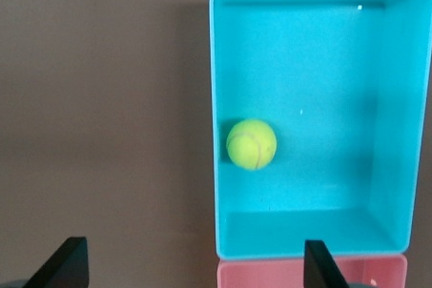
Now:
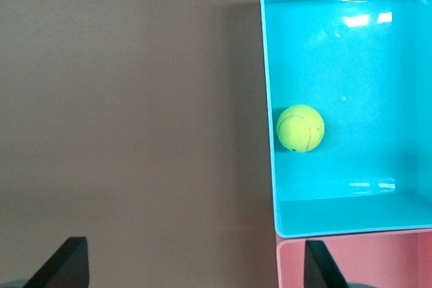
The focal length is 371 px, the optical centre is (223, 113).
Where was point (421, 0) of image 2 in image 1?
[389, 14]
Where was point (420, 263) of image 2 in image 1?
[362, 278]
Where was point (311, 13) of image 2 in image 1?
[271, 19]
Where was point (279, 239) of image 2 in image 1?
[220, 260]
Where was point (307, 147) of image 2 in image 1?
[256, 166]
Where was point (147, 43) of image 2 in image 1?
[88, 42]
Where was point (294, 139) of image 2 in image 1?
[243, 158]
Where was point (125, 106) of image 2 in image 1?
[64, 109]
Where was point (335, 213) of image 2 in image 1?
[281, 231]
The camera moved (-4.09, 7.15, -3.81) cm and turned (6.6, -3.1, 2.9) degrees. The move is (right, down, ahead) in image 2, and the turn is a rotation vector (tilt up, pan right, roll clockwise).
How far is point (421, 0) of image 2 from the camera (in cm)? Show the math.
In image 1: (389, 14)
Lens distortion: small
With the camera's turn undone = (389, 14) rotated by (-6.6, 3.1, -2.9) degrees = (405, 48)
Parallax in y = 48 − 0 = 48 px
Pixels from centre = 48 − 113 = -65 px
Depth = (focal length × move down − pixels from centre × move ahead) / parallax = (371 × 7.15 − (-65) × (-3.81)) / 48 = (2652.65 − 247.65) / 48 = 2405 / 48 = 50.1 cm
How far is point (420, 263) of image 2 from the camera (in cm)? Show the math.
In image 1: (362, 278)
Lens distortion: small
With the camera's turn undone = (362, 278) rotated by (-6.6, 3.1, -2.9) degrees = (405, 328)
Parallax in y = 328 − 263 = 65 px
Pixels from centre = 328 − 113 = 215 px
Depth = (focal length × move down − pixels from centre × move ahead) / parallax = (371 × 7.15 − 215 × (-3.81)) / 65 = (2652.65 − (-819.15)) / 65 = 3471.8 / 65 = 53.4 cm
